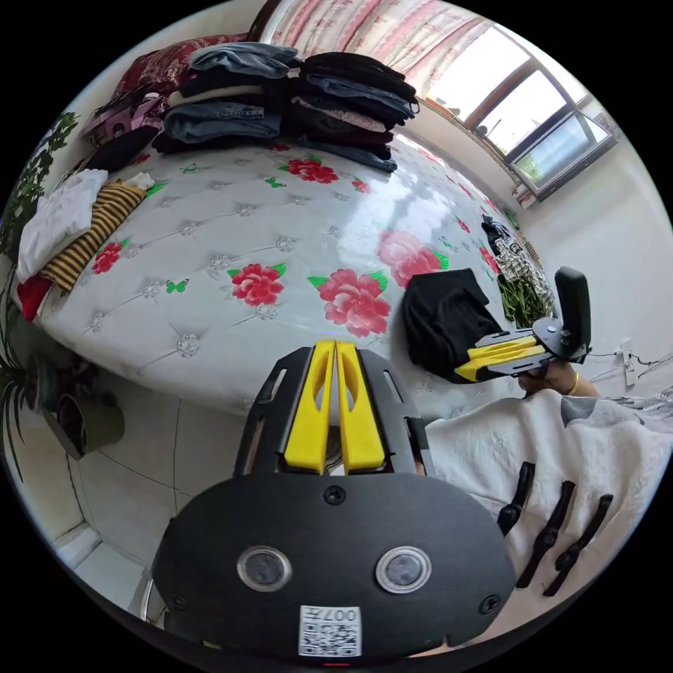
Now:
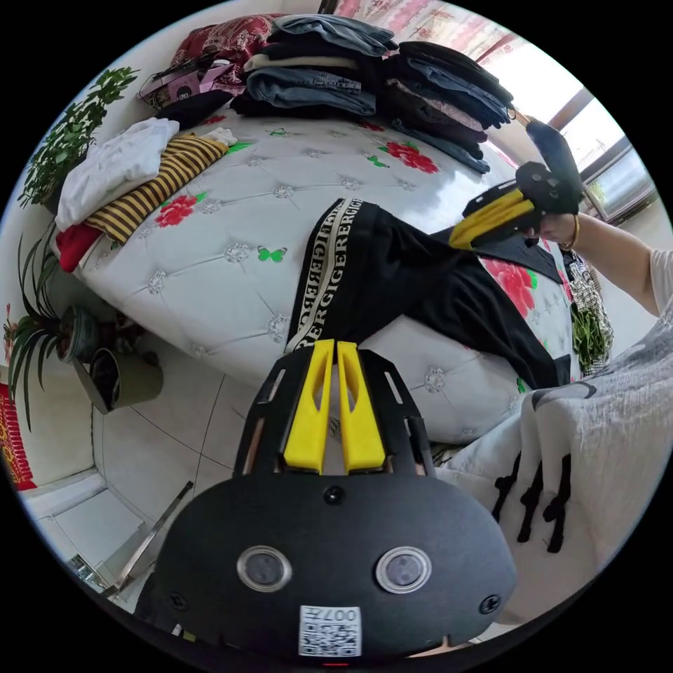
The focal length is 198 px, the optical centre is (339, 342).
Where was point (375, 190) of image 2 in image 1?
[268, 211]
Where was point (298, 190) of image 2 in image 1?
[200, 225]
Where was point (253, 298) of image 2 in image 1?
[164, 325]
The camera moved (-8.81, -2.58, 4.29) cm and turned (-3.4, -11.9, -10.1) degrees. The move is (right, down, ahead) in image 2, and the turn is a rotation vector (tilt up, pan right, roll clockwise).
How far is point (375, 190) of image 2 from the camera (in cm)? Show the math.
Match in image 1: (268, 211)
Lens distortion: too large to triangulate
Estimated depth ≈ 28.8 cm
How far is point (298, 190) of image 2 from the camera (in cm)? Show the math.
Match in image 1: (200, 225)
Lens distortion: too large to triangulate
Estimated depth ≈ 25.9 cm
